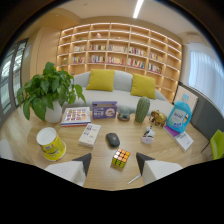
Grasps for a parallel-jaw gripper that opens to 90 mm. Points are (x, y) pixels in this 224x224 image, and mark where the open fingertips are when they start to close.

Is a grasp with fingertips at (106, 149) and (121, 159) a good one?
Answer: No

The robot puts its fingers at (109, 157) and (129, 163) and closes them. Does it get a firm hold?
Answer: Yes

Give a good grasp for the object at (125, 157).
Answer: [[112, 154], [129, 161]]

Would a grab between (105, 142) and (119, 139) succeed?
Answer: Yes

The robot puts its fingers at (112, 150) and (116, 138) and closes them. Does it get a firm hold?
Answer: No

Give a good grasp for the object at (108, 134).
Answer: [[105, 143], [119, 137]]

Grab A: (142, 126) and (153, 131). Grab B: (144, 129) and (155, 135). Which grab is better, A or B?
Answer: B

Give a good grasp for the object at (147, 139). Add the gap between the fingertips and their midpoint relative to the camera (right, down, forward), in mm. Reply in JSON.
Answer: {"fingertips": [[142, 131], [156, 135]], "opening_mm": 87, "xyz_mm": [218, 124, 466]}

